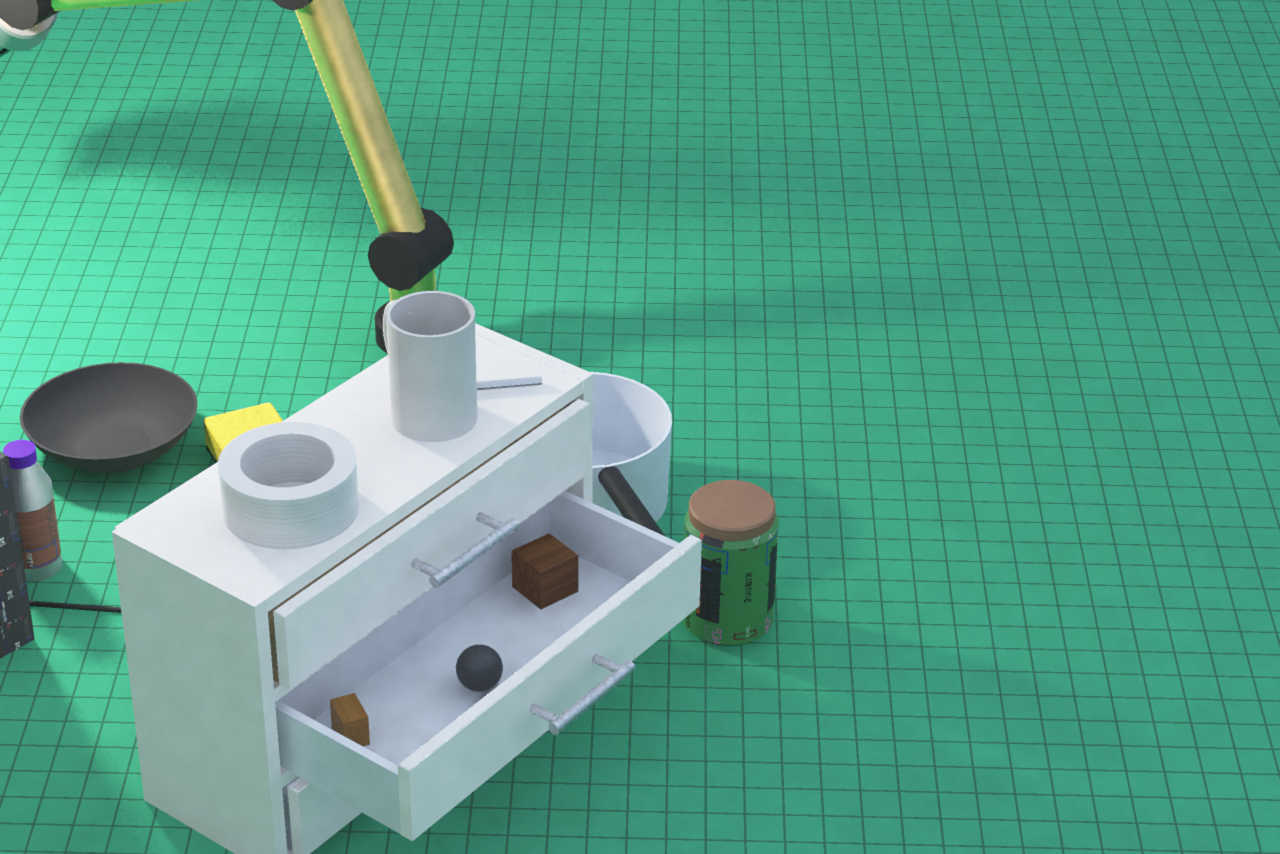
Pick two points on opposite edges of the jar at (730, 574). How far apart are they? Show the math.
True size ≈ 15.4 cm
Endpoints: (730, 645), (731, 480)
Size in the image = √((731 - 730)² + (645 - 480)²) = 165 px
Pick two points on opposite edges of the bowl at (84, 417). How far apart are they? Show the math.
True size ≈ 17.5 cm
Endpoints: (19, 417), (193, 417)
Size in the image = 193 - 19 = 174 px
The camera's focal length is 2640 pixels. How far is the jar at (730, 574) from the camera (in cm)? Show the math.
Depth = focal length × true size / size in the image = 2640 × 15.4 / 165 = 246.4 cm
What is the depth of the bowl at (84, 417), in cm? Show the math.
Depth = focal length × true size / size in the image = 2640 × 17.5 / 174 = 265.5 cm
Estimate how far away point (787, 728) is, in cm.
236.6
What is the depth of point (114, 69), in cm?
343.5
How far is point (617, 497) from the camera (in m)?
2.483
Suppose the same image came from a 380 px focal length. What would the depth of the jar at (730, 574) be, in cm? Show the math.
Depth = focal length × true size / size in the image = 380 × 15.4 / 165 = 35.5 cm
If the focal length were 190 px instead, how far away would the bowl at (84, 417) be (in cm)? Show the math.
Depth = focal length × true size / size in the image = 190 × 17.5 / 174 = 19.1 cm
